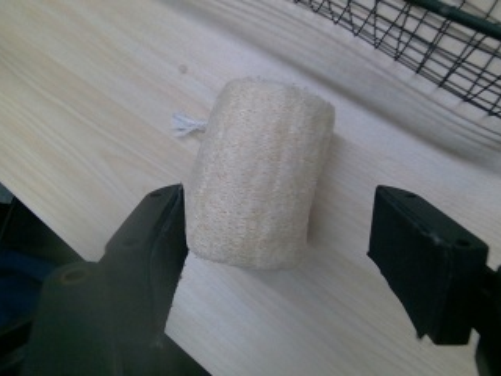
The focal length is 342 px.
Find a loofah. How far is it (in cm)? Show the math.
Location: (257, 177)
Edges: (226, 262), (262, 79)
Size in the image = √((262 - 226)² + (262 - 79)²) = 187 px
True size ≈ 7.9 cm
Depth = focal length × true size / size in the image = 342 × 7.9 / 187 = 14.4 cm
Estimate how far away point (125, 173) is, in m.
0.234
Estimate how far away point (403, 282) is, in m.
0.085
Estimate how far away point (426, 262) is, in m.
0.075
